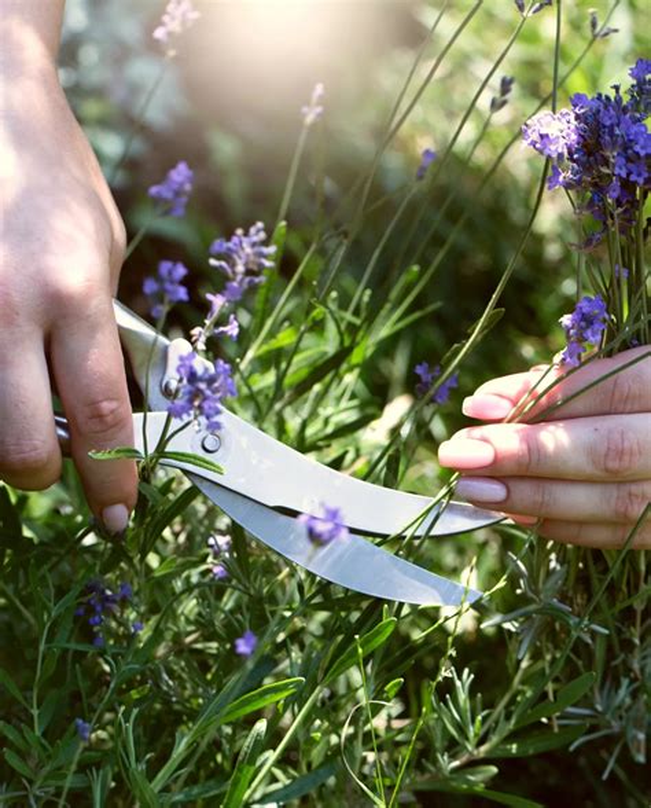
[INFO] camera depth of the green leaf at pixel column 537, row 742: 59.1cm
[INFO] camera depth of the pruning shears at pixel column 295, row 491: 59.3cm
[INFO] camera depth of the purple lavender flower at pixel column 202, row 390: 49.5cm
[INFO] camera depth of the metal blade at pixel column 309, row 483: 59.5cm
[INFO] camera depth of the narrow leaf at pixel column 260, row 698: 52.1cm
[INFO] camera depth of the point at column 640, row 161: 52.4cm
